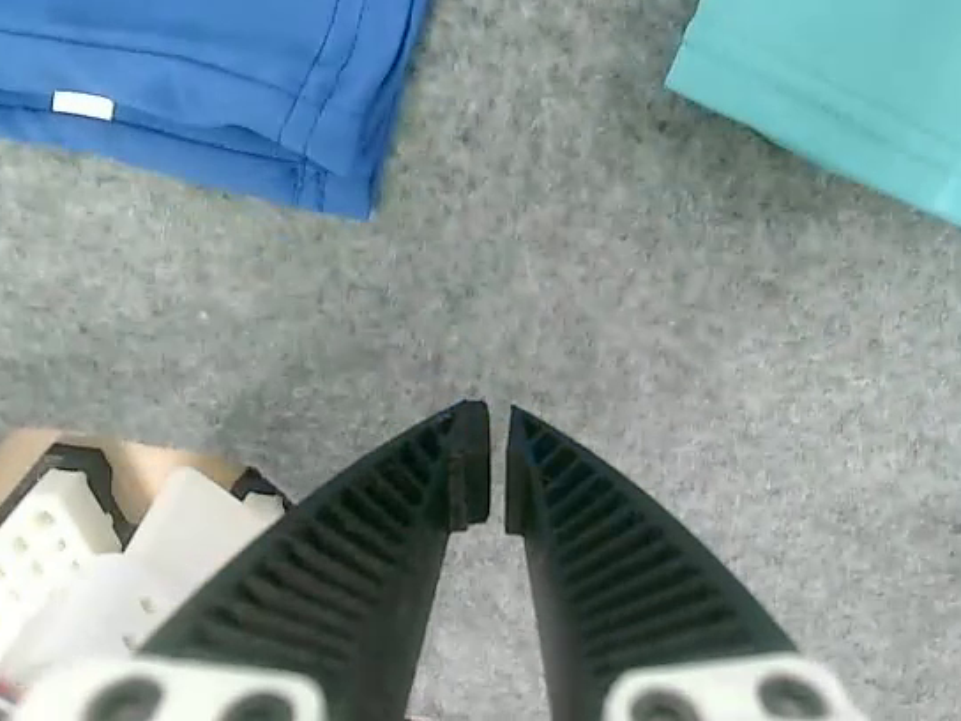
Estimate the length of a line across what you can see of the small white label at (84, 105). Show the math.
Real size ≈ 1.6 cm
Edges: (52, 100), (115, 111)
Size in pixels = √((115 − 52)² + (111 − 100)²) = 64 px
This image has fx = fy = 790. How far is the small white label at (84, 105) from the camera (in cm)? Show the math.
Distance = focal length × real size / size in pixels = 790 × 1.6 / 64 = 19.8 cm
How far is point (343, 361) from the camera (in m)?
0.231
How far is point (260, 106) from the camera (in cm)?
20.5
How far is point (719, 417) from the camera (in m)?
0.257
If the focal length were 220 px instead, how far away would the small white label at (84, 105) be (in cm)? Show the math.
Distance = focal length × real size / size in pixels = 220 × 1.6 / 64 = 5.5 cm
